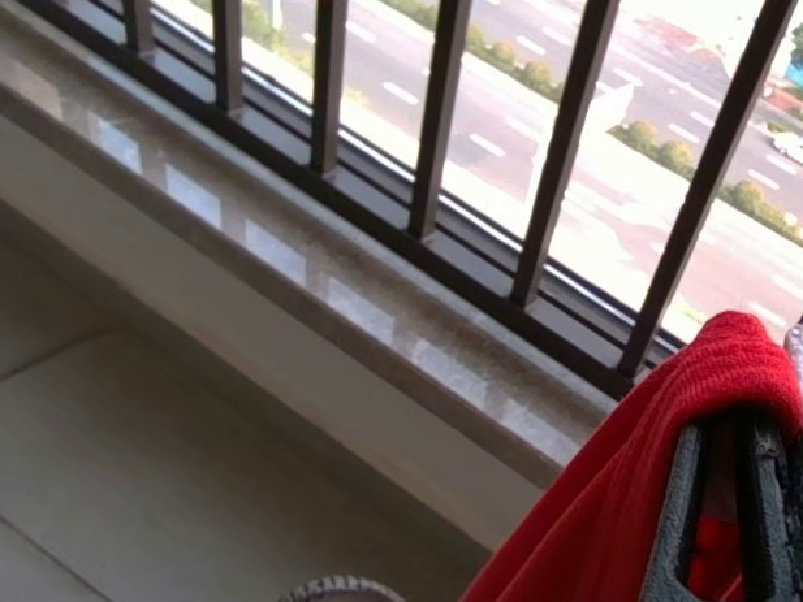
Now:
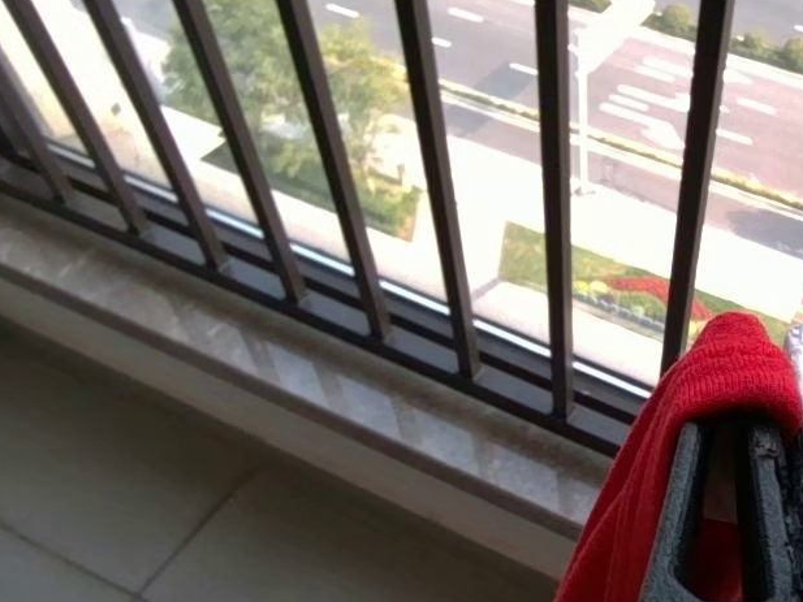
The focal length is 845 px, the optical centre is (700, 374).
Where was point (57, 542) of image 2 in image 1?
out of view
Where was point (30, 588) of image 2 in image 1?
out of view
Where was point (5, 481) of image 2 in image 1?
out of view
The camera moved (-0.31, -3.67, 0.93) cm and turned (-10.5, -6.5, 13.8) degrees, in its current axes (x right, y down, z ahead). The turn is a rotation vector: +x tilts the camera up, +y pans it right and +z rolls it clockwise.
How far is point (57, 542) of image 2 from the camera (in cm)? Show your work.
Same point in image 1: out of view, so can't triangulate
Depth ≈ 90.7 cm
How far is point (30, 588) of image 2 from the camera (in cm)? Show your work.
Same point in image 1: out of view, so can't triangulate
Depth ≈ 87.5 cm
